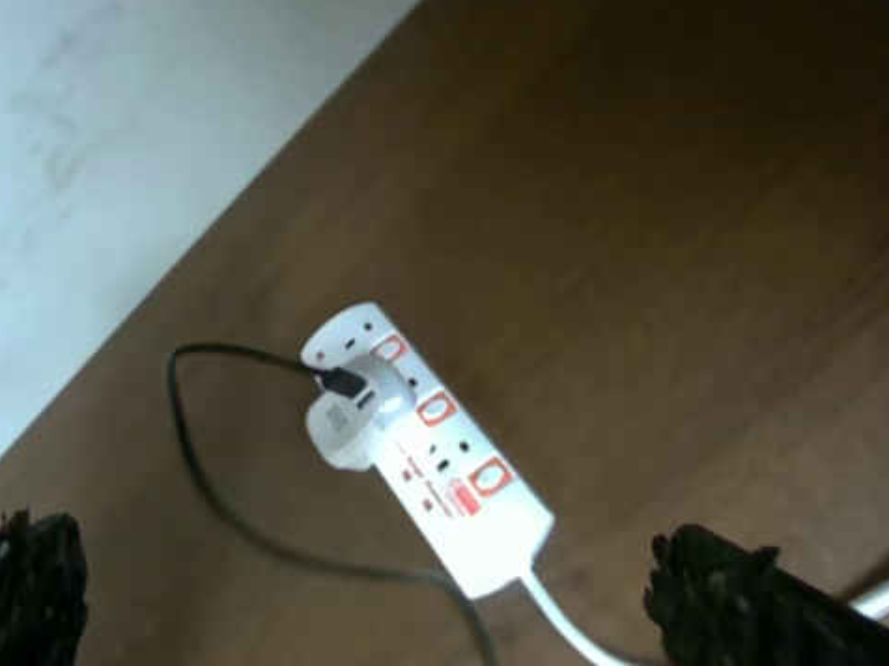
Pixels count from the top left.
- With 8 cm more along my pointing direction, would I still be short of the white plug block located at 482,517?
- Yes
- Could you tell me how far to the left or right the white plug block located at 482,517 is from the fingers? Tell me briefly.
- Should be 5.7 cm to the right.
